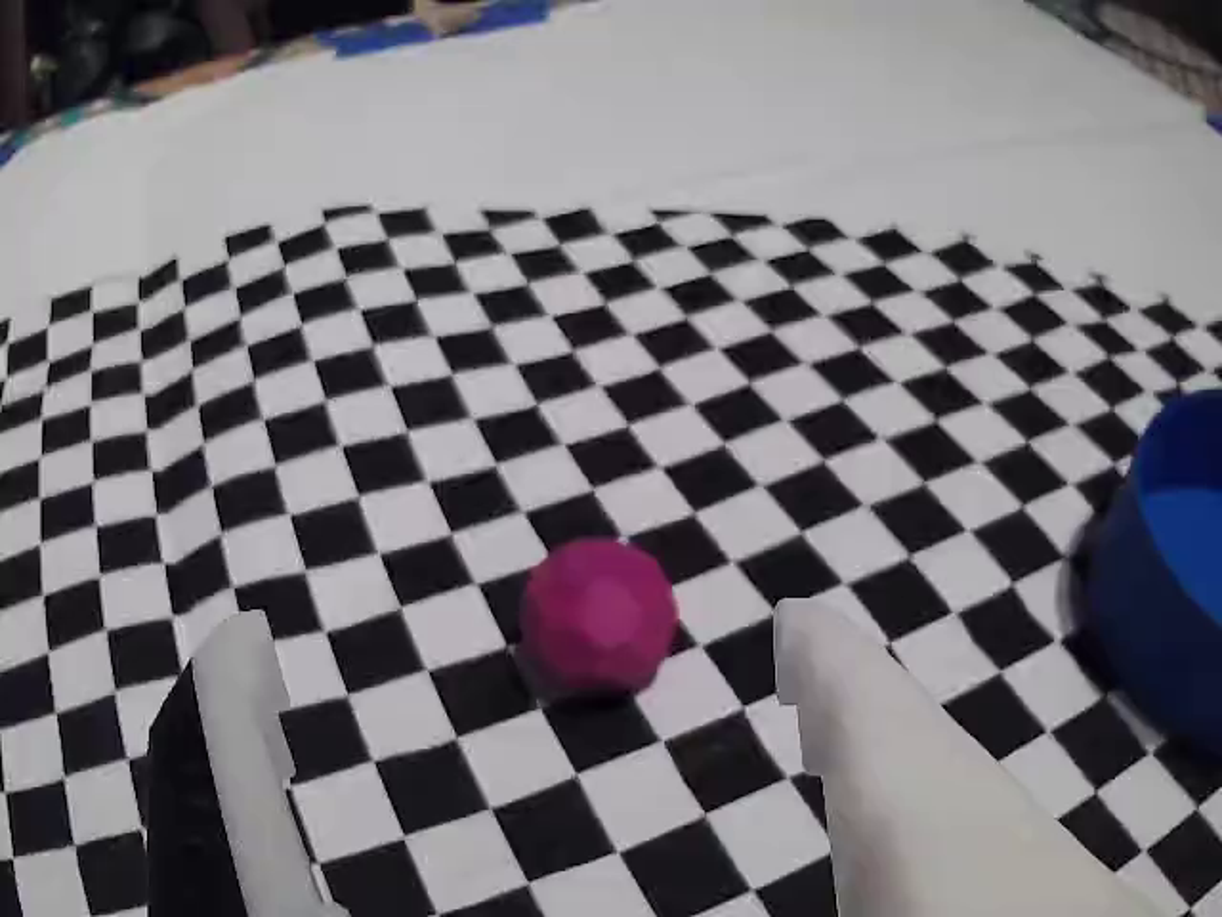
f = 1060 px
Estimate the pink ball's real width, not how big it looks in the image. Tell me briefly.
I'd put it at 33 millimetres.
